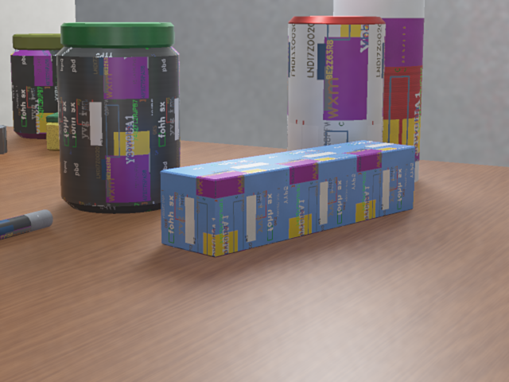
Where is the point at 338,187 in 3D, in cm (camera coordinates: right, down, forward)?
(4.9, -0.2, 57.1)

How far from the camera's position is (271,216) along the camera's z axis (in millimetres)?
531

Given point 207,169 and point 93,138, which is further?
point 93,138

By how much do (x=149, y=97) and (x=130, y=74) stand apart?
1.9 centimetres

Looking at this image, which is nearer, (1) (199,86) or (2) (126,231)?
(2) (126,231)

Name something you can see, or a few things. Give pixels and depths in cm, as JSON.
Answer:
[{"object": "jar", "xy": [117, 114], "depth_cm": 59.6}]

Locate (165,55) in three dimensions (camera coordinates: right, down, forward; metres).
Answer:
(-0.055, -0.084, 0.607)

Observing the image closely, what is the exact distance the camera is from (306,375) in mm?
343

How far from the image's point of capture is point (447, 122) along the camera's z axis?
1.161 metres

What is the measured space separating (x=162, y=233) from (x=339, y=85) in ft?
0.584

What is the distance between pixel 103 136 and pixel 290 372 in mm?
292

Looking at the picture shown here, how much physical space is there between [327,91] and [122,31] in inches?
5.56

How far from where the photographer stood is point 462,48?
1138 millimetres

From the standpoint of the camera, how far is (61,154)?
0.623m

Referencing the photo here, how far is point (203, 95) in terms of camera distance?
132.5cm

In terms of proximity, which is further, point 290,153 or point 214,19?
point 214,19

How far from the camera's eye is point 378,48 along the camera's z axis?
2.131ft

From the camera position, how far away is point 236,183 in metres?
0.508
